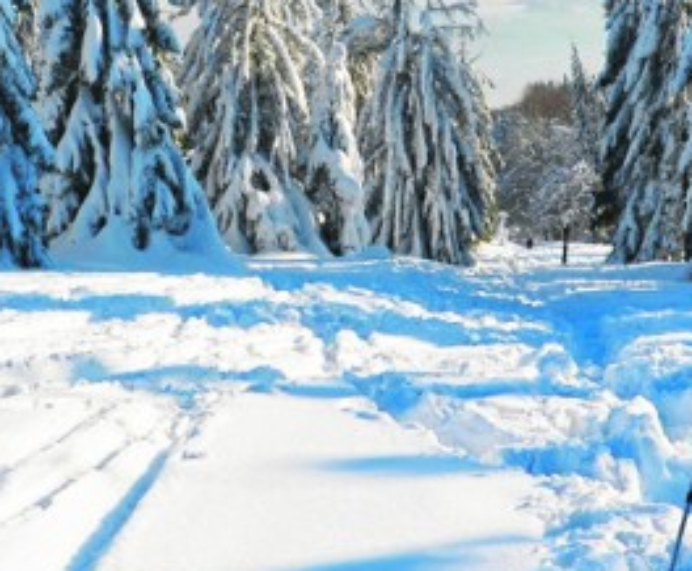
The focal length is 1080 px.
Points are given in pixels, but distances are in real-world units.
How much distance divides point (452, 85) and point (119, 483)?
104 feet

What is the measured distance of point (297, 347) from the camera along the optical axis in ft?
36.5

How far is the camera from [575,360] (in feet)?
38.4

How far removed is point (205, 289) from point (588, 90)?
54278 mm

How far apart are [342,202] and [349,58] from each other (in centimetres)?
1049

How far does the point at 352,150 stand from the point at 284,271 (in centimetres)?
1703

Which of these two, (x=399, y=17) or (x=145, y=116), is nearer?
(x=145, y=116)

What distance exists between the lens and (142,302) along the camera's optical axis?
13.6 meters

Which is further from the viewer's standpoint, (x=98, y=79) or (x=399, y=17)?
(x=399, y=17)

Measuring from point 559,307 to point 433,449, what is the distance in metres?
12.0

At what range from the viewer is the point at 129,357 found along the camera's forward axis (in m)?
9.67

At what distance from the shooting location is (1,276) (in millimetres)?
16238

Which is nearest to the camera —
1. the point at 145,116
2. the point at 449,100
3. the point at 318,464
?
the point at 318,464

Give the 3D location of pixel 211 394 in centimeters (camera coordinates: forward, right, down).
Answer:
(852, -107, 85)

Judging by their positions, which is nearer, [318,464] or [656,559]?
[656,559]

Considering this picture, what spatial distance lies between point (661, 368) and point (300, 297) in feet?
21.4

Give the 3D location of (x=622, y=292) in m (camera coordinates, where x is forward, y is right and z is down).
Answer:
(20.82, 5.33, 0.11)

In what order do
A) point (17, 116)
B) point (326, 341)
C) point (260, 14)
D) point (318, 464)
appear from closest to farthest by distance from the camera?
1. point (318, 464)
2. point (326, 341)
3. point (17, 116)
4. point (260, 14)

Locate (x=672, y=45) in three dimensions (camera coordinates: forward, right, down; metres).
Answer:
(32.08, 9.76, -7.20)

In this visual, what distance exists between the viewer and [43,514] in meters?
5.32

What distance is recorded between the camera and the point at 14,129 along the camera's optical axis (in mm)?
19897

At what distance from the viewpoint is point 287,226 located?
30.8 m

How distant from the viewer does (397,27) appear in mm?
35589
